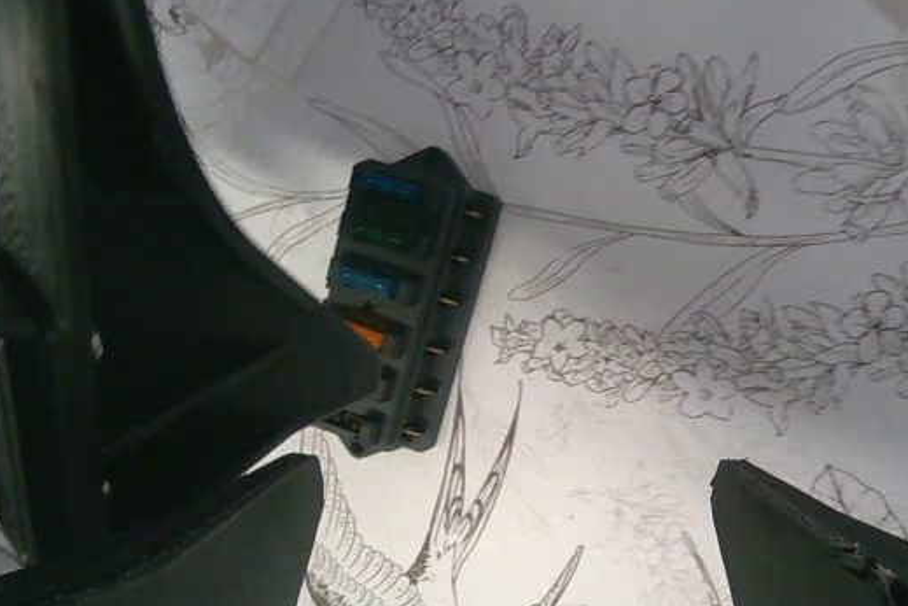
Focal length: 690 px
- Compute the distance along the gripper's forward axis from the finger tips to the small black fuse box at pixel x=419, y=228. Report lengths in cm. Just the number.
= 9.5
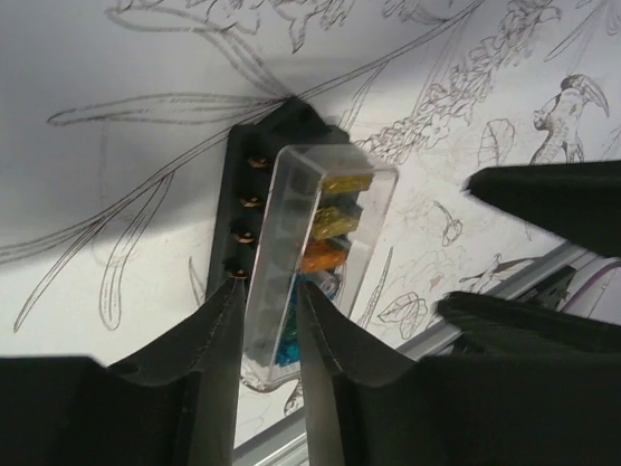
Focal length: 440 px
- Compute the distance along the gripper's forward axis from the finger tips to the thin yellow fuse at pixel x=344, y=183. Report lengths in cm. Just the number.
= 2.5
